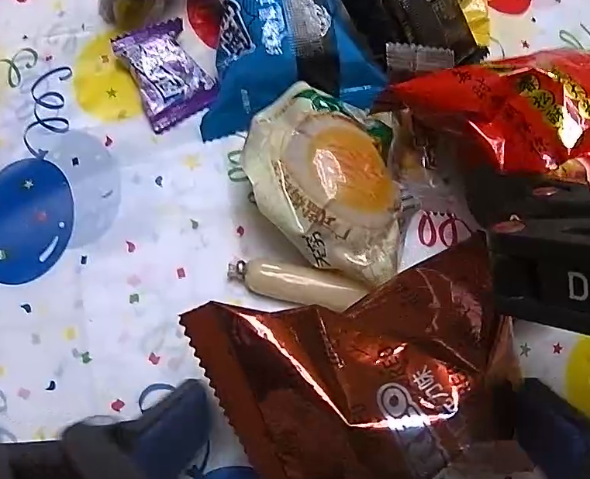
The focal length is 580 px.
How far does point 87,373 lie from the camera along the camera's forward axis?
17.2cm

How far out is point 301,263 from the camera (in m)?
0.19

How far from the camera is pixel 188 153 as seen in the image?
200 millimetres

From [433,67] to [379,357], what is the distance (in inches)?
4.58

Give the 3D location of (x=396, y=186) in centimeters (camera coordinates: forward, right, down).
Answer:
(18.0, 3.2, -1.7)

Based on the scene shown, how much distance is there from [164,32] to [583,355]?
7.79 inches

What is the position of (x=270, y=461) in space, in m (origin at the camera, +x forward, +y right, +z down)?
(0.128, -0.006, 0.051)

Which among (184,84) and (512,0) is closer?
(184,84)

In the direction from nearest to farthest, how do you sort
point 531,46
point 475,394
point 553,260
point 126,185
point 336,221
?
point 553,260 → point 475,394 → point 336,221 → point 126,185 → point 531,46

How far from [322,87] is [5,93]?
0.12m

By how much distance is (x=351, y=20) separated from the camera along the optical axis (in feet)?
0.64

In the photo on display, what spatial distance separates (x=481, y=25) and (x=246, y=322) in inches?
6.99

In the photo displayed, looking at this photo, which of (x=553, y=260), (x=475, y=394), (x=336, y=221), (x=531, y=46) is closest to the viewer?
(x=553, y=260)

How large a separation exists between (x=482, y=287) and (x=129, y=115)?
0.14m

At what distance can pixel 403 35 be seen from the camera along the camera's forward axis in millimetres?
196

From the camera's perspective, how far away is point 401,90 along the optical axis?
0.576 ft

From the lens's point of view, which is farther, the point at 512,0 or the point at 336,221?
the point at 512,0

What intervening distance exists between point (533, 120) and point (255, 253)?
0.320 ft

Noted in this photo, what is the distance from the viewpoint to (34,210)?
0.609 feet

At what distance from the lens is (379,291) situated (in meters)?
0.15

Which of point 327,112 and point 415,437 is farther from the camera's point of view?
point 327,112

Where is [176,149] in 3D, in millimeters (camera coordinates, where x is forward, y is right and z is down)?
(200, -42, -32)

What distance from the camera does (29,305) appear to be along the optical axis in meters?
0.18
